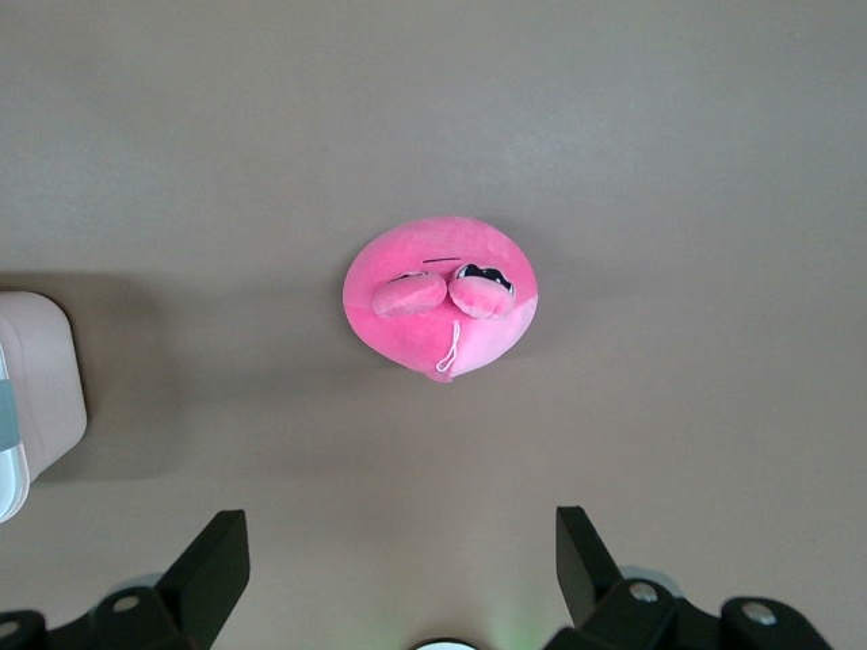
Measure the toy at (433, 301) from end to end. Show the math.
True size ≈ 16.7 cm
Edges: (381, 354), (502, 233)
Size in the image = √((502 - 381)² + (354 - 233)²) = 171 px
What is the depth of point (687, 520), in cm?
65.5
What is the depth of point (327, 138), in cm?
55.5
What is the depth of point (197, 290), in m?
0.594
